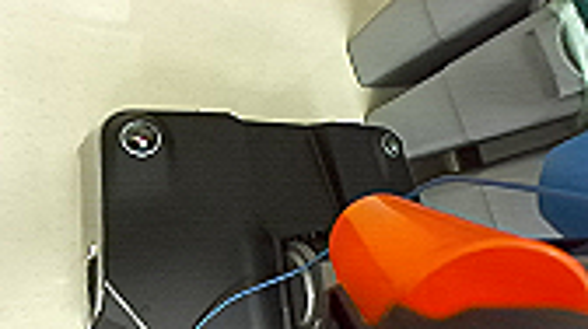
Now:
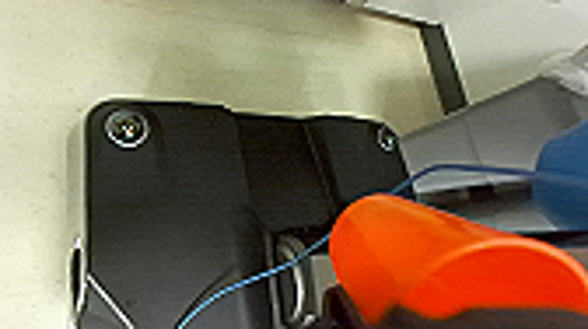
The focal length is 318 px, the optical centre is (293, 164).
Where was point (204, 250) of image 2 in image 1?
[216, 256]
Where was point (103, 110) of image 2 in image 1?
[117, 120]
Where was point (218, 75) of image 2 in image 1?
[225, 84]
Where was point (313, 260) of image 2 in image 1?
[323, 267]
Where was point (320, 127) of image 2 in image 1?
[326, 134]
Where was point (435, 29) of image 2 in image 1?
hidden
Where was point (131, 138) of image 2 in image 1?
[144, 148]
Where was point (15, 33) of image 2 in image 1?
[30, 47]
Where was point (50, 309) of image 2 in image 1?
[64, 316]
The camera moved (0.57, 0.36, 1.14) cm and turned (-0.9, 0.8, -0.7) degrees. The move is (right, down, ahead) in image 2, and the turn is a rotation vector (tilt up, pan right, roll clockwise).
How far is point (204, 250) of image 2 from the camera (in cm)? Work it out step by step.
In image 1: (216, 256)
Lens distortion: small
Corrected for the turn = (216, 256) rotated by (0.9, -0.8, 0.7) degrees = (211, 250)
Disparity in x = 211 − 204 = 7 px, too small to triangulate
Depth ≈ 44.7 cm
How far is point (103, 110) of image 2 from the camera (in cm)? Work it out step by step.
In image 1: (117, 120)
Lens distortion: small
Corrected for the turn = (117, 120) rotated by (0.9, -0.8, 0.7) degrees = (111, 112)
Disparity in x = 111 − 103 = 8 px, too small to triangulate
Depth ≈ 45.0 cm
